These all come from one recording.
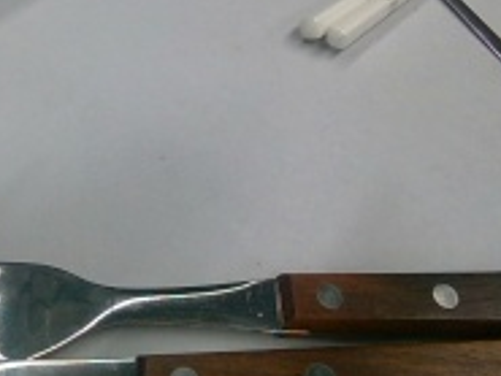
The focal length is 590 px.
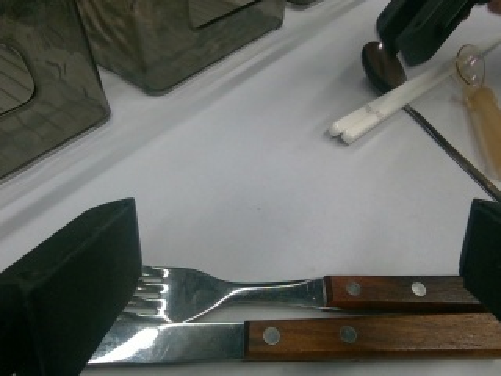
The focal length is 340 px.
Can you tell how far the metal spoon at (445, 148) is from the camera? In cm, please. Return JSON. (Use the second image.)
{"answer_cm": 20}
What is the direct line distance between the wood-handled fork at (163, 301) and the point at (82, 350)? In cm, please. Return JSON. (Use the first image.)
{"answer_cm": 2}
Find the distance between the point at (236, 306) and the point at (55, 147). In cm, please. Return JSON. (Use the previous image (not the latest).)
{"answer_cm": 7}
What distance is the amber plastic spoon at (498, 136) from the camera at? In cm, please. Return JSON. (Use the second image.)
{"answer_cm": 19}
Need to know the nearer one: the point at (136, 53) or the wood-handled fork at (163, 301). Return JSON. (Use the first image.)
{"answer": "wood-handled fork at (163, 301)"}
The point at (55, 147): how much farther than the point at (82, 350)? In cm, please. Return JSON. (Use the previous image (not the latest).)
{"answer_cm": 3}
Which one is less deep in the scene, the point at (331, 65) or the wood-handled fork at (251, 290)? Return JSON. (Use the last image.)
{"answer": "wood-handled fork at (251, 290)"}
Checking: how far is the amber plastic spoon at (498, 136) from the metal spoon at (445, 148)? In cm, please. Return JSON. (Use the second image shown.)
{"answer_cm": 3}
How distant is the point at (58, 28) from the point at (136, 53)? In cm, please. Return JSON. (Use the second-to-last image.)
{"answer_cm": 3}
